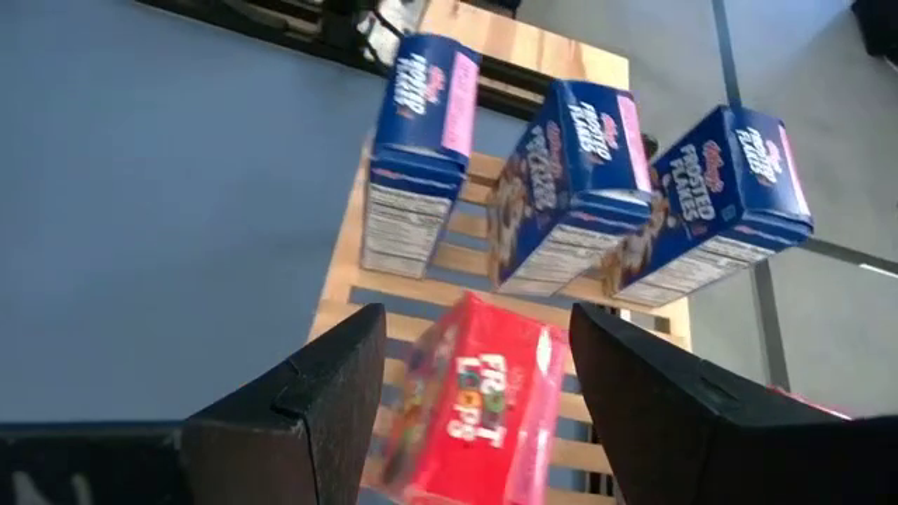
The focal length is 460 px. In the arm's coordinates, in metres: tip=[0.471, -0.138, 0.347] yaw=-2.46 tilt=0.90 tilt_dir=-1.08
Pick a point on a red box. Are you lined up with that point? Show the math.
Red box: pixel (470, 400)
Going straight down, the gripper lands at: (441, 379)
Error right in the image ≈ 0.009 m
Error up in the image ≈ -0.007 m
Image right, in the arm's axes = (cos(yaw), sin(yaw)) = (cos(-2.46), sin(-2.46)) = (-0.777, -0.630)
Image up, in the arm's axes = (-sin(yaw), cos(yaw)) = (0.630, -0.777)
Move = error right × image right + error up × image up = 0.009 × (-0.777, -0.630) + (-0.007) × (0.630, -0.777) = (-0.011, 0.000) m
Target = tip + move = (0.471, -0.138) + (-0.011, 0.000) = (0.460, -0.138) m
Distance to move = √((-0.011)² + 0.000²) = 0.011 m
Lined up (within 0.02 m)? 0.011 < 0.02, so yes
